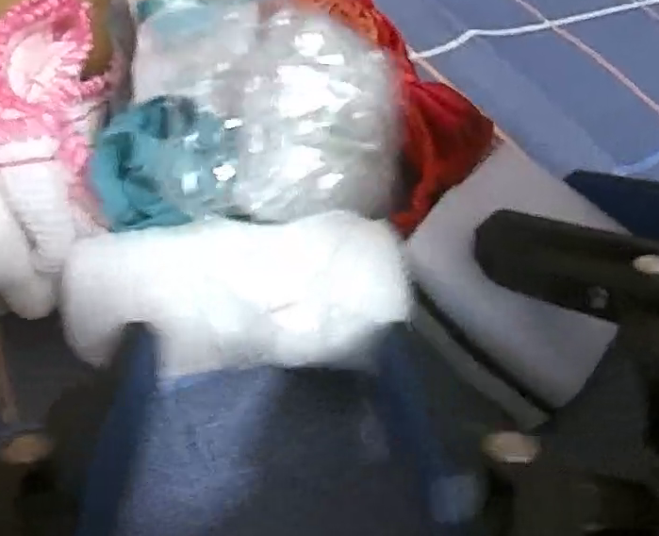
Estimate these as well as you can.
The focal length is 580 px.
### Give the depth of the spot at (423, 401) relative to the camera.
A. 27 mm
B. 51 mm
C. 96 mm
C

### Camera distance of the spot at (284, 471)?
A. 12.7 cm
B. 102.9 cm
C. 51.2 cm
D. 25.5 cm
A

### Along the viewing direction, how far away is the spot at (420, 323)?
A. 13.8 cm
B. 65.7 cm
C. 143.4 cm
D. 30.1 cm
A

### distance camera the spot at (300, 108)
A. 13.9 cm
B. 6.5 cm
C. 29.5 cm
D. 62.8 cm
A

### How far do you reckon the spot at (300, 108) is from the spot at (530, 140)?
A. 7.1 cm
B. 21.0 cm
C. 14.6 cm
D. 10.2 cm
D

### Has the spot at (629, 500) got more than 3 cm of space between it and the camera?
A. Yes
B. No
A

